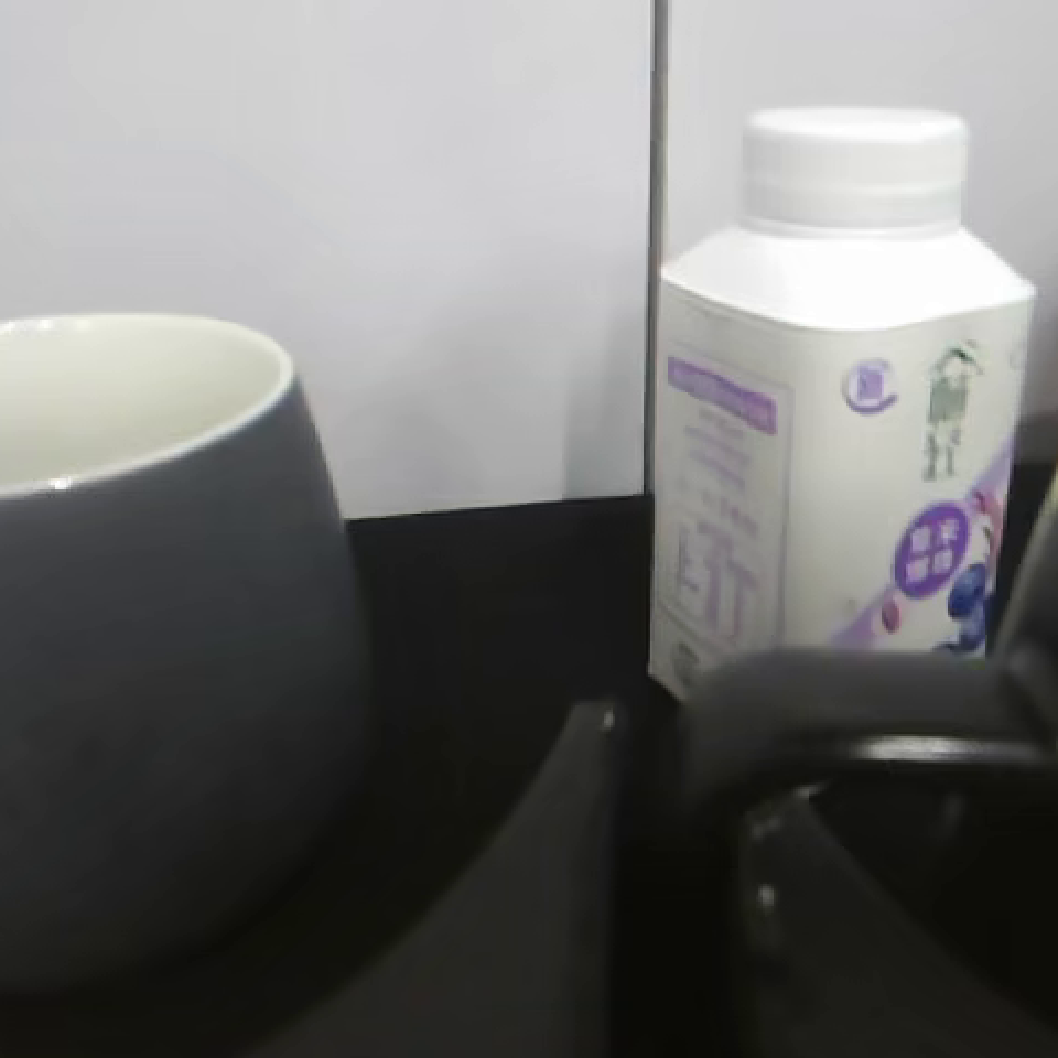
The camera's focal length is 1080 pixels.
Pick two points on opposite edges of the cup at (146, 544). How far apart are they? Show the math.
Actual span ≈ 10.5 cm
Endpoints: (146, 316), (146, 962)
Span in the image = 962 − 316 = 646 px
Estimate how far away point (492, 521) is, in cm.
30.6
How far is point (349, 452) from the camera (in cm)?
29.7
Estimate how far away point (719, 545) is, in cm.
20.3
